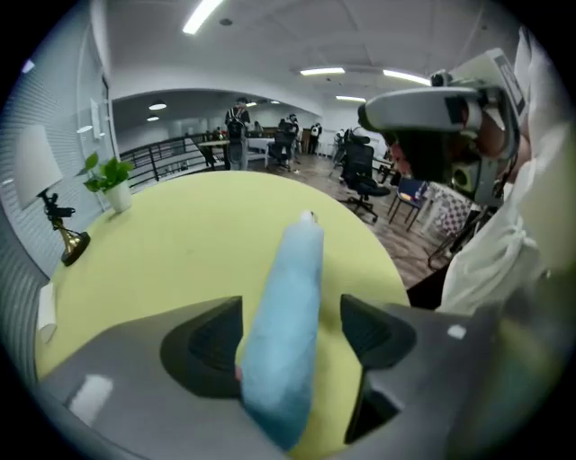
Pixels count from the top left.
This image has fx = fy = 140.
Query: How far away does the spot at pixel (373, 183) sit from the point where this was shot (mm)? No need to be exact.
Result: About 1397mm.
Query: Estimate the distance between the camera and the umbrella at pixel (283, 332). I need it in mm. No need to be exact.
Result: About 106mm.
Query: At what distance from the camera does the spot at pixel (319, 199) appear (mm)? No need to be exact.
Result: About 413mm.
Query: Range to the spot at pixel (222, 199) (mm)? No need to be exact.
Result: About 383mm.
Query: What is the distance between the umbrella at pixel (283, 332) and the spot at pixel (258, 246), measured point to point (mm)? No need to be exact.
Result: About 170mm.
